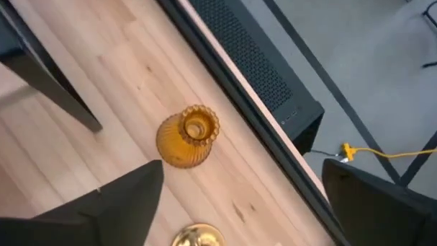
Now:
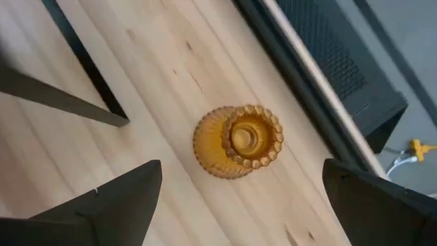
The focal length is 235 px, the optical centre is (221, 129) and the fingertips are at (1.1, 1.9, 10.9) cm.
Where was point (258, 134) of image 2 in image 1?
[204, 126]
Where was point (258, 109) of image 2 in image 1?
[202, 107]
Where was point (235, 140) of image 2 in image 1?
[189, 132]
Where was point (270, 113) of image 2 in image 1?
[210, 110]
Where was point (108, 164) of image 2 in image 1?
[86, 164]
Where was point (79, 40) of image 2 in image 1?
[54, 62]
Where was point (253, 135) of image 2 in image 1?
[201, 128]
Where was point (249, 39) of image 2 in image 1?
[195, 62]
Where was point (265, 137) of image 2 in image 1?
[208, 127]
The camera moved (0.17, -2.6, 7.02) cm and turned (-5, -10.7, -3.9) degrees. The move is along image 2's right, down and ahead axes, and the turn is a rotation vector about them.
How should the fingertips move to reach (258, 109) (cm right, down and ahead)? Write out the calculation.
Same point in image 1: (202, 107)
Lens distortion: small
Without the rotation = (202, 107) rotated by (5, 10.7, 3.9) degrees = (248, 86)
Shift in y = 86 - 109 = -23 px
Pixels from centre = 86 - 129 = -43 px
Depth = (focal length * move down - pixels from centre * move ahead) / shift = (235 * (-2.6) - (-43) * 7.02) / (-23) = (-611 - (-301.86)) / (-23) = -309.14 / (-23) = 13.4 cm
Right of the camera = (x - centre x) * depth / focal length = (258 - 221) * 13.4 / 235 = 2.1 cm
Down from the camera = (y - centre y) * depth / focal length = (109 - 129) * 13.4 / 235 = -1.1 cm
From the fingertips = (right, down, depth) - fingertips = (2.1, -1.1, 13.4) - (1.1, 1.9, 10.9) = (1.0, -3.0, 2.5) cm
Would the fingertips close on that exact spot? no
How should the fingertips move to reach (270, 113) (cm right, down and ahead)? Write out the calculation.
Same point in image 1: (210, 110)
Lens distortion: small
Without the rotation = (210, 110) rotated by (5, 10.7, 3.9) degrees = (256, 90)
Shift in y = 90 - 113 = -23 px
Pixels from centre = 90 - 129 = -39 px
Depth = (focal length * move down - pixels from centre * move ahead) / shift = (235 * (-2.6) - (-39) * 7.02) / (-23) = (-611 - (-273.78)) / (-23) = -337.22 / (-23) = 14.7 cm
Right of the camera = (x - centre x) * depth / focal length = (270 - 221) * 14.7 / 235 = 3.1 cm
Down from the camera = (y - centre y) * depth / focal length = (113 - 129) * 14.7 / 235 = -1.0 cm
From the fingertips = (right, down, depth) - fingertips = (3.1, -1.0, 14.7) - (1.1, 1.9, 10.9) = (2.0, -2.9, 3.8) cm
Would the fingertips close on that exact spot? no
